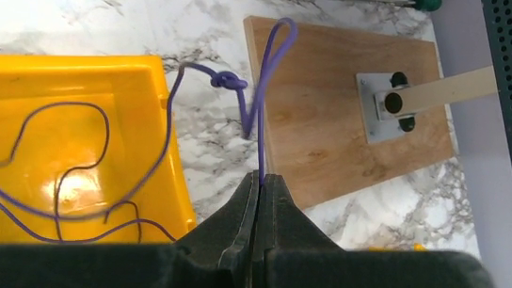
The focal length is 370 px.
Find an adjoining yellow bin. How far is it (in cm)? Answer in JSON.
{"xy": [64, 136], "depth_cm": 27.6}
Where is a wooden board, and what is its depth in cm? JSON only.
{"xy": [317, 148], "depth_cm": 44.6}
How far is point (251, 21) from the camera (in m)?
0.40
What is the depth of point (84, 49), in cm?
29.6
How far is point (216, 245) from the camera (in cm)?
7.7
